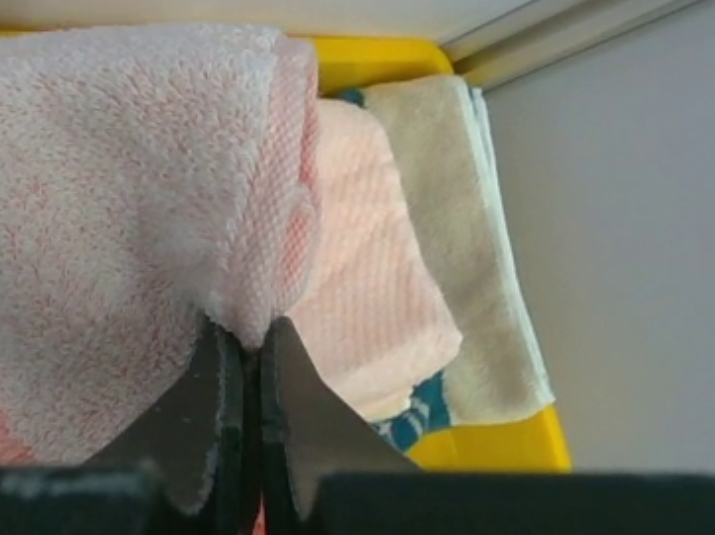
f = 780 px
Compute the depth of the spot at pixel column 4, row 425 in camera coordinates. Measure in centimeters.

About 14.2 centimeters.

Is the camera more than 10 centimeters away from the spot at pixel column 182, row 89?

Yes

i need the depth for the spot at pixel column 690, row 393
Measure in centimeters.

Somewhere near 40.0 centimeters.

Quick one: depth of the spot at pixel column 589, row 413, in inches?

Maybe 17.0 inches.

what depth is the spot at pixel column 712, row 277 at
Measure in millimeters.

The spot at pixel column 712, row 277 sits about 384 millimeters away.

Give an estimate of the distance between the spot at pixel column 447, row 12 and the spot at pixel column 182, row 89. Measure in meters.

Close to 0.265 meters.

